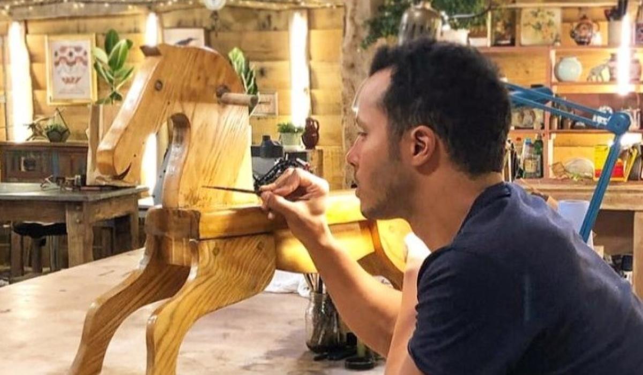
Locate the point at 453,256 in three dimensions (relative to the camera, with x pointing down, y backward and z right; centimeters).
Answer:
(7, -84, 13)

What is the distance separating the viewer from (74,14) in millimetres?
6715

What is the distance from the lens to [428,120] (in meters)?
0.91

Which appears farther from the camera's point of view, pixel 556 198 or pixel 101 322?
pixel 556 198

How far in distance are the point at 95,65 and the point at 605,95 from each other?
3.80 meters

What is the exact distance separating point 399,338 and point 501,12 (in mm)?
5322

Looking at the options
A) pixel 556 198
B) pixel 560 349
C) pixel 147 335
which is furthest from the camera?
pixel 556 198

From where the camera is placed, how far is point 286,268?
1434 mm

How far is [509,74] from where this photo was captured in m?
6.22

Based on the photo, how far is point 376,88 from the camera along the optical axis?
97 cm

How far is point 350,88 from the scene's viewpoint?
509 cm

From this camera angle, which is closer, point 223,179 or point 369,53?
point 223,179

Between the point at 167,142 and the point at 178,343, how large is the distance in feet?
17.2

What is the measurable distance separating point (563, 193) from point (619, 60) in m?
2.75

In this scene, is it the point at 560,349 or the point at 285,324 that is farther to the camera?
the point at 285,324

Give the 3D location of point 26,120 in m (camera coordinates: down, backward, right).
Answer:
(-0.54, -6.89, -2.38)

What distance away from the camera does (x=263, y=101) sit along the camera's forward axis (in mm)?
6477

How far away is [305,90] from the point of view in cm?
637

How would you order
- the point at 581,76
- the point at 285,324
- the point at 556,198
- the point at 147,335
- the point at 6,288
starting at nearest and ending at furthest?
the point at 147,335
the point at 285,324
the point at 6,288
the point at 556,198
the point at 581,76

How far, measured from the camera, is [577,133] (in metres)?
6.03

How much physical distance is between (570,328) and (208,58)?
2.45 feet

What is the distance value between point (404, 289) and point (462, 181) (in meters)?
0.25

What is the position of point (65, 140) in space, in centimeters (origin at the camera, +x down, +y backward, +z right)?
(-37, -671, -201)
